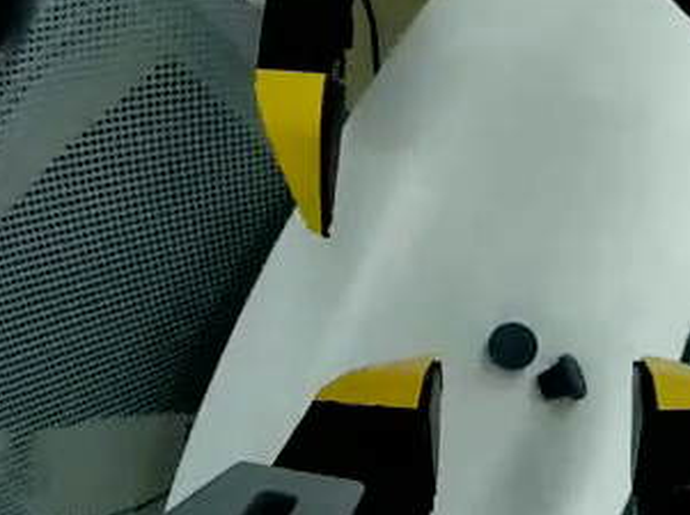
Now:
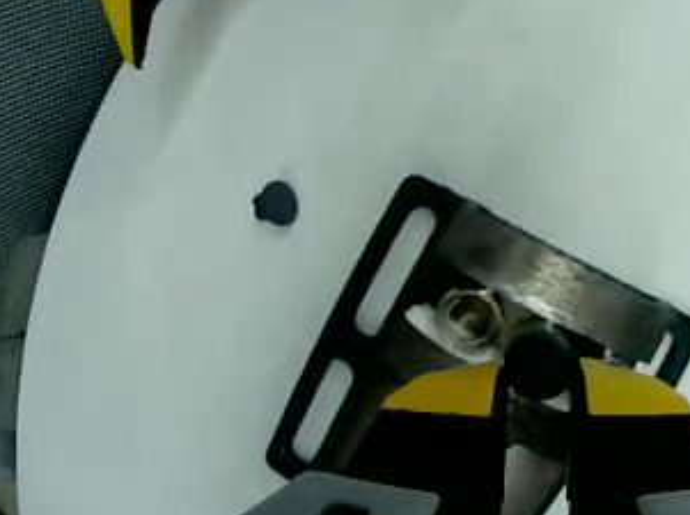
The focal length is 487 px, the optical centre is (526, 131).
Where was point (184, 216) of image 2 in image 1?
hidden
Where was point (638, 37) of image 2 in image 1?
out of view
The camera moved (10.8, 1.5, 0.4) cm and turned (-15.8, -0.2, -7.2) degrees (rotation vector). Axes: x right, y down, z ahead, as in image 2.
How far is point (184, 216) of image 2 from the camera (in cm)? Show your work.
Match in image 1: hidden, so can't triangulate
Depth by eye ≈ 17.9 cm
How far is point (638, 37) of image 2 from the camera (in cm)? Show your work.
Match in image 1: out of view, so can't triangulate
Depth by eye ≈ 20.9 cm
